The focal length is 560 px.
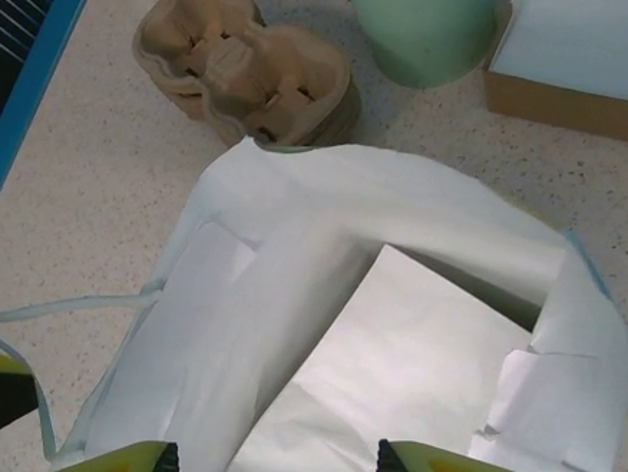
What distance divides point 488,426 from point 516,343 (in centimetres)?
9.4

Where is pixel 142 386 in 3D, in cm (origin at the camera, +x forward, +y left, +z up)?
(21.4, 6.8, -5.9)

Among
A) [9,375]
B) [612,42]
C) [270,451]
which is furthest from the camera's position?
[612,42]

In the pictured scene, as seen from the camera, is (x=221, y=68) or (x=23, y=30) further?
(x=23, y=30)

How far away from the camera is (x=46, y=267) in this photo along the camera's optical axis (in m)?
0.582

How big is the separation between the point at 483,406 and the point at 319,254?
0.343 feet

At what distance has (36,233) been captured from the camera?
23.88 inches

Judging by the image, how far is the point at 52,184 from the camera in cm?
62.2

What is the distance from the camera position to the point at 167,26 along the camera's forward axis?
505mm

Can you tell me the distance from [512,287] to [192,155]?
14.91 inches

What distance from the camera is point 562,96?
15.76 inches

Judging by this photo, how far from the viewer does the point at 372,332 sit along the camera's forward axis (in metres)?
0.289

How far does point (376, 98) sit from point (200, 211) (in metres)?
0.330

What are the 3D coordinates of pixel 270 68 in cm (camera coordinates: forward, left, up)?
(46.8, 3.7, 13.8)

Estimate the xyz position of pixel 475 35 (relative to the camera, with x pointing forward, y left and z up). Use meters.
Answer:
(0.452, -0.124, 0.156)

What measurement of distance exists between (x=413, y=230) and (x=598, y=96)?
0.205 metres

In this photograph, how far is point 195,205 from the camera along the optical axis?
20.8 centimetres

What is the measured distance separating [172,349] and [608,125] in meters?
0.342

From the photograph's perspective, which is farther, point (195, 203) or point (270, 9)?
point (270, 9)

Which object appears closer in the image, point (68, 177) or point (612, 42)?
point (612, 42)

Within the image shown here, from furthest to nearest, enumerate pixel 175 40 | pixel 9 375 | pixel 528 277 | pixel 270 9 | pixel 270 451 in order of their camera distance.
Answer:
pixel 270 9 → pixel 175 40 → pixel 270 451 → pixel 528 277 → pixel 9 375

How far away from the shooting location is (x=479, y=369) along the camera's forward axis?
0.880 feet

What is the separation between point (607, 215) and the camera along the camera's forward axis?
1.332ft
